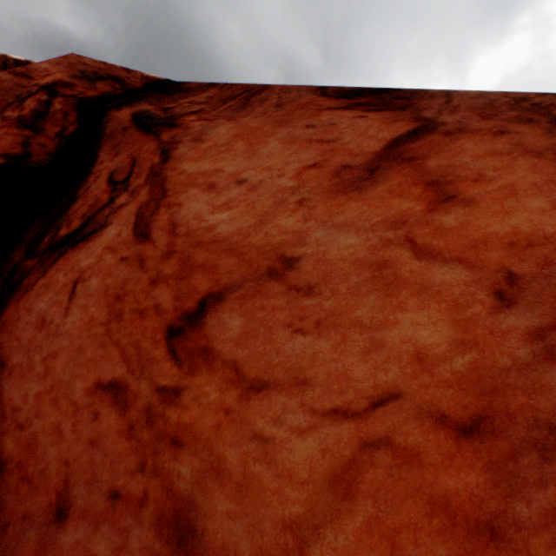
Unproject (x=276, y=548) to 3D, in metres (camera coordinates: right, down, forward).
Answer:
(-0.01, 1.64, 1.68)

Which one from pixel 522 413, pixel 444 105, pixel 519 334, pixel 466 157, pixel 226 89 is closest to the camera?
pixel 522 413

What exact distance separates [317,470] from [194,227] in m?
2.55

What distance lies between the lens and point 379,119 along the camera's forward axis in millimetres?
3363

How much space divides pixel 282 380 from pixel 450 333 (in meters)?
1.28

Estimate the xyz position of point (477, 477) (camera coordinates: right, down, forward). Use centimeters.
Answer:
(116, 116, 162)

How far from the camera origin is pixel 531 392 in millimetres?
1755

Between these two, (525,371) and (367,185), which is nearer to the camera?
(525,371)

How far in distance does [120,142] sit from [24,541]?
16.6ft

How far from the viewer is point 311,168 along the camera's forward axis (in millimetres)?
3176

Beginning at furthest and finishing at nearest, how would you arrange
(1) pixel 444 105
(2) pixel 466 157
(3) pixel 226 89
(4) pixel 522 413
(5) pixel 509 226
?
(3) pixel 226 89, (1) pixel 444 105, (2) pixel 466 157, (5) pixel 509 226, (4) pixel 522 413

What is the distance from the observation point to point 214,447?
2.07 m

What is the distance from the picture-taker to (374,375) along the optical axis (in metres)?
1.99

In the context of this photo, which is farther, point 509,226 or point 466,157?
point 466,157

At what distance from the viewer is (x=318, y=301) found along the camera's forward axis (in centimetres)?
236

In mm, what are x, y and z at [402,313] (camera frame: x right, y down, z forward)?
(970, 274, 2164)

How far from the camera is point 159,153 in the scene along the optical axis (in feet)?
13.3

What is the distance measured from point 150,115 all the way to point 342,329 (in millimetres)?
4606

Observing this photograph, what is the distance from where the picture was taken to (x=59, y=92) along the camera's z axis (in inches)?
182

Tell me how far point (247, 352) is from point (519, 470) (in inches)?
72.4

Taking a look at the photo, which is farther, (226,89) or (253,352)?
(226,89)

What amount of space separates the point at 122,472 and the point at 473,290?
3.14 m

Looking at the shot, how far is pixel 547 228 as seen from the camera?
88.4 inches
